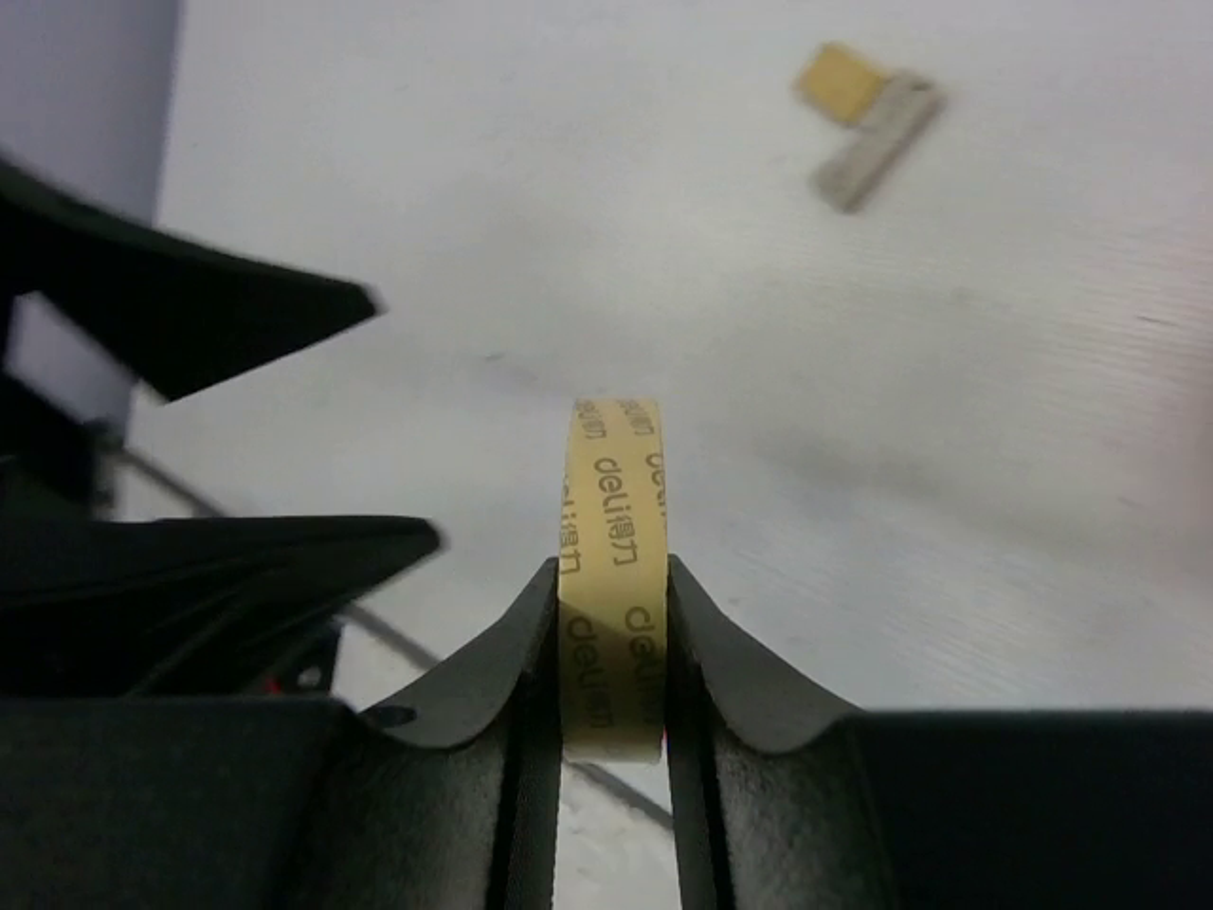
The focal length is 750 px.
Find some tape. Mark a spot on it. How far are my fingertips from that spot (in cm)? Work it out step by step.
Where the fingertips would meet: at (614, 556), depth: about 14.9 cm
Tape: at (613, 510), depth: about 13.2 cm
Ahead = object depth - fingertip depth = 13.2 - 14.9 = -1.7 cm
Right of the fingertips: about 0.0 cm
Down from the fingertips: about -1.0 cm
Straight-line distance = sqrt(ahead^2 + right^2 + down^2) = sqrt((-1.7)^2 + 0.0^2 + (-1.0)^2) = 2.0 cm
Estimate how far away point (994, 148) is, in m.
0.28
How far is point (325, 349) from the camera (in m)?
0.49
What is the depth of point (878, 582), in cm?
30.8
